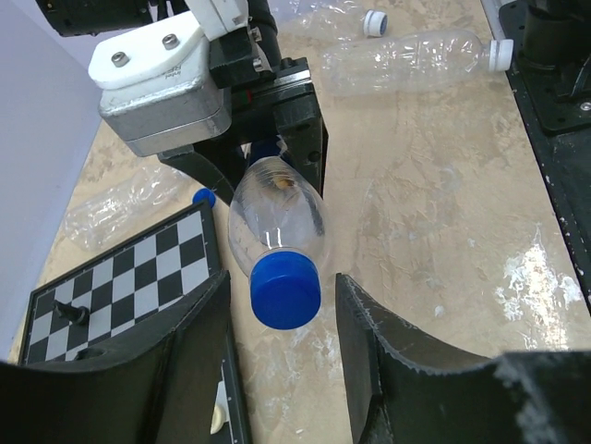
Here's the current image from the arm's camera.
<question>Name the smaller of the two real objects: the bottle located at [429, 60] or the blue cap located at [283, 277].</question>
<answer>the blue cap</answer>
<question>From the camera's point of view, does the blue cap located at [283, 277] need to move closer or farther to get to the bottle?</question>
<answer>farther</answer>
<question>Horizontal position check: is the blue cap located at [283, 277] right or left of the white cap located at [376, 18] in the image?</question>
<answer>left</answer>
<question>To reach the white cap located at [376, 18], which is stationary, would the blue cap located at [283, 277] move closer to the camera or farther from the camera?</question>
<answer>farther</answer>
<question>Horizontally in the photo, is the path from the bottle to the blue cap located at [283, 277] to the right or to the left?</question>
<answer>left</answer>
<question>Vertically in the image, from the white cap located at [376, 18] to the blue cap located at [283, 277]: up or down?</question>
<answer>down</answer>
